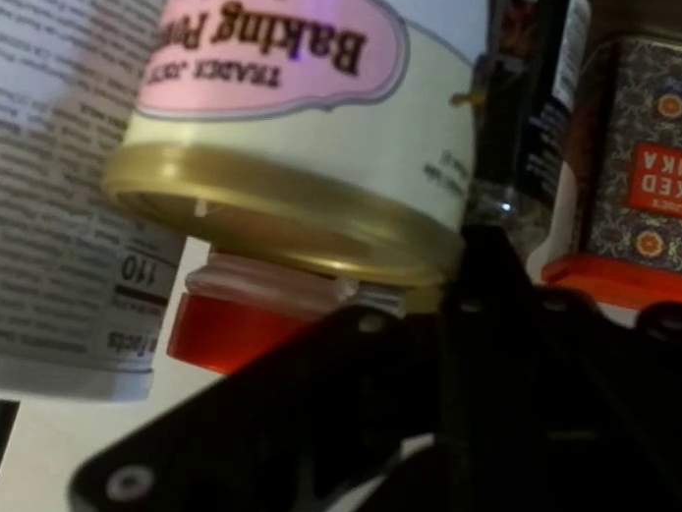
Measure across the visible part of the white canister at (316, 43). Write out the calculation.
Actual size ≈ 5.6 cm
Opposite edges: (164, 15), (474, 73)
Apparent size = √((474 − 164)² + (73 − 15)²) = 315 px
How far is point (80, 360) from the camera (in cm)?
14.0
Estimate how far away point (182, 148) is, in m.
0.114
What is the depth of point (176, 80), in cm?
12.0
